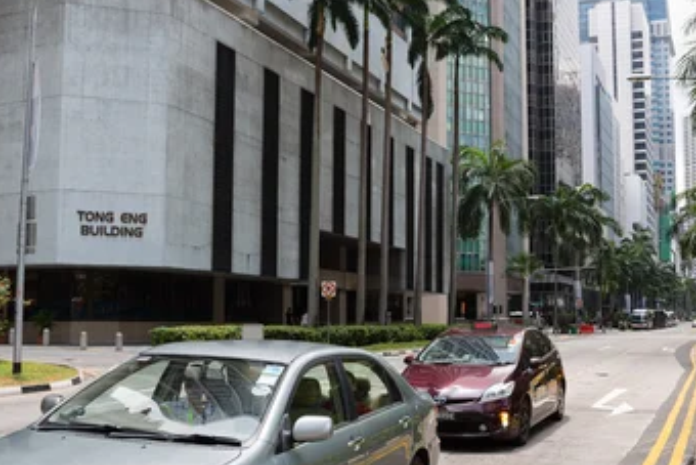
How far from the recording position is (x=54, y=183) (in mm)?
34520

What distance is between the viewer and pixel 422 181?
46308mm

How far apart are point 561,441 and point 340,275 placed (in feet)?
156

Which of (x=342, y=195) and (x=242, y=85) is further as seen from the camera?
(x=342, y=195)

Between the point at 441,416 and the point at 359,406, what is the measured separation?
4.22 meters

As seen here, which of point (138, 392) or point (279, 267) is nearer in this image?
point (138, 392)

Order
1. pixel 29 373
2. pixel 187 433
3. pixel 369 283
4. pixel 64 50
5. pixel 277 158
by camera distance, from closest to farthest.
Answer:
pixel 187 433 → pixel 29 373 → pixel 64 50 → pixel 277 158 → pixel 369 283

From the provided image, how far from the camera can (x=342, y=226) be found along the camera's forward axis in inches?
1992

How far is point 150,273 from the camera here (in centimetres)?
3839

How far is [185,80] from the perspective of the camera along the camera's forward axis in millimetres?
37267

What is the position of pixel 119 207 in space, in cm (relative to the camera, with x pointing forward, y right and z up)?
(3494, -998, 103)

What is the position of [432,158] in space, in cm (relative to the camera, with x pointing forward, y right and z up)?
(6612, 724, 618)

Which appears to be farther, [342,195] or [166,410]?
[342,195]

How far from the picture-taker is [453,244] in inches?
1840

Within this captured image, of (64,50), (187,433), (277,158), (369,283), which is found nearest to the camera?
(187,433)

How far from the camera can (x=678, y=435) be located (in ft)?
34.7

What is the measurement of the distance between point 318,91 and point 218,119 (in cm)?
579

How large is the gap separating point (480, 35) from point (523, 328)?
3706 centimetres

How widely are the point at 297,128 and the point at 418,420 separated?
41.2 meters

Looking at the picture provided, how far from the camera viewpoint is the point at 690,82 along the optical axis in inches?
951

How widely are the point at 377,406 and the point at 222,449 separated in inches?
66.7

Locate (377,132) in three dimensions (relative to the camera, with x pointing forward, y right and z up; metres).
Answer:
(56.36, 2.18, 7.13)

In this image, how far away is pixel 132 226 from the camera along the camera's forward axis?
3505cm
